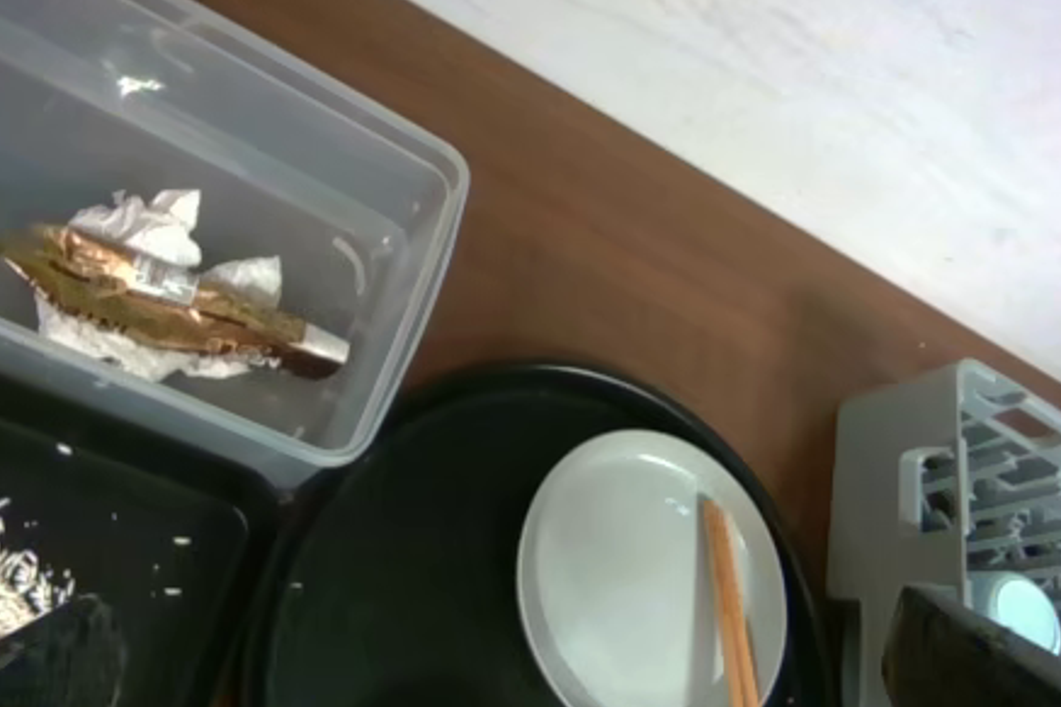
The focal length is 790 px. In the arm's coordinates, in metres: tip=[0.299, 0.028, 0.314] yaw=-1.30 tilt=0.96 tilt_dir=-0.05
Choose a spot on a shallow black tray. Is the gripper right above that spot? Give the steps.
Shallow black tray: pixel (399, 698)
Spot straight below the gripper: (216, 698)
Gap right in the image ≈ 0.090 m
Gap up in the image ≈ 0.003 m
Image right, in the arm's axes = (cos(yaw), sin(yaw)) = (cos(-1.30), sin(-1.30)) = (0.267, -0.964)
Image up, in the arm's axes = (-sin(yaw), cos(yaw)) = (0.964, 0.267)
Move = gap right · image right + gap up · image up = 0.090 · (0.267, -0.964) + 0.003 · (0.964, 0.267) = (0.027, -0.086) m
Target = tip + move = (0.299, 0.028) + (0.027, -0.086) = (0.326, -0.058) m
Length of the move = √(0.027² + (-0.086)²) = 0.090 m
Lined up (within 0.02 m)? 0.090 ≥ 0.02, so no
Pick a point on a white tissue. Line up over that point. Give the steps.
White tissue: pixel (151, 229)
Spot straight below the gripper: (216, 698)
Gap right in the image ≈ -0.069 m
Gap up in the image ≈ 0.207 m
Image right, in the arm's axes = (cos(yaw), sin(yaw)) = (cos(-1.30), sin(-1.30)) = (0.267, -0.964)
Image up, in the arm's axes = (-sin(yaw), cos(yaw)) = (0.964, 0.267)
Move = gap right · image right + gap up · image up = -0.069 · (0.267, -0.964) + 0.207 · (0.964, 0.267) = (0.181, 0.122) m
Target = tip + move = (0.299, 0.028) + (0.181, 0.122) = (0.480, 0.150) m
Length of the move = √(0.181² + 0.122²) = 0.218 m
Already lined up (within 0.02 m)? 0.218 ≥ 0.02, so no
